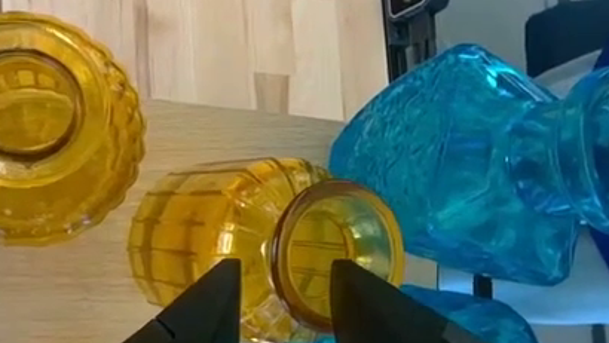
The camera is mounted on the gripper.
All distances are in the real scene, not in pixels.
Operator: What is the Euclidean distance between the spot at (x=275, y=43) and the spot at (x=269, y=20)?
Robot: 20 mm
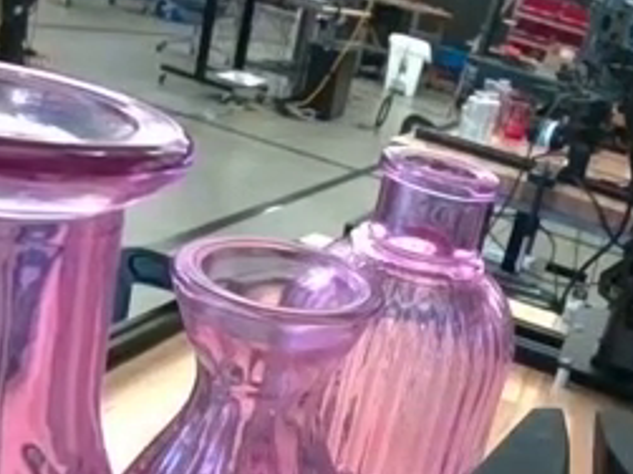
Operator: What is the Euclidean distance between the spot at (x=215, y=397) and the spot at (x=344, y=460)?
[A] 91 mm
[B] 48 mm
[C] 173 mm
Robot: B
